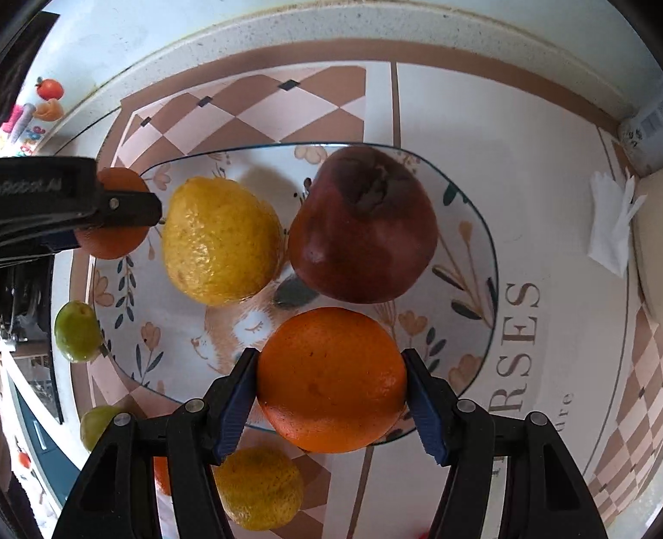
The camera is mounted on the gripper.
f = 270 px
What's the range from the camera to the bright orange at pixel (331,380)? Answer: 8.3 cm
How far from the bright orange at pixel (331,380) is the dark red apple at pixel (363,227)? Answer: 5.2 cm
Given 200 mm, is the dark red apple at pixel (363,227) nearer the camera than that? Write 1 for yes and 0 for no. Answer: 1
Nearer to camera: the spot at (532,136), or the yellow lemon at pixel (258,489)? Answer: the yellow lemon at pixel (258,489)
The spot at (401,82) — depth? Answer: 16.3 cm
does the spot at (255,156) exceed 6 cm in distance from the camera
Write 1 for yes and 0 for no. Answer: 1
